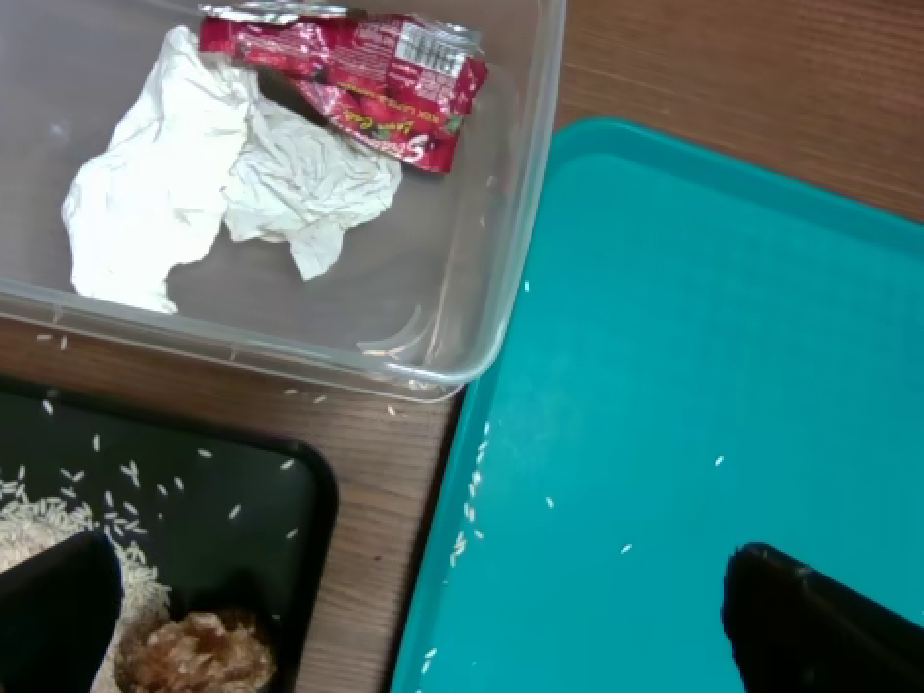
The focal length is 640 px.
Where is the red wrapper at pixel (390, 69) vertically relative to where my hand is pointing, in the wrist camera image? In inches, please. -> 2 in up
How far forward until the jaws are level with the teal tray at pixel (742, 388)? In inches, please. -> 9 in
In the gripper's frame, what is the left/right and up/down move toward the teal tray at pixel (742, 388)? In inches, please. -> 7 in right, 4 in down
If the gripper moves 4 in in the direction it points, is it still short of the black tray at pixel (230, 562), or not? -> yes
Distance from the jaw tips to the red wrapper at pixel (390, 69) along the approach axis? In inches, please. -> 11 in
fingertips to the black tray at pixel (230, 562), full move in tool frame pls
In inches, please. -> 4 in left, 6 in down, 6 in forward
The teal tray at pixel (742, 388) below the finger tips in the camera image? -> no
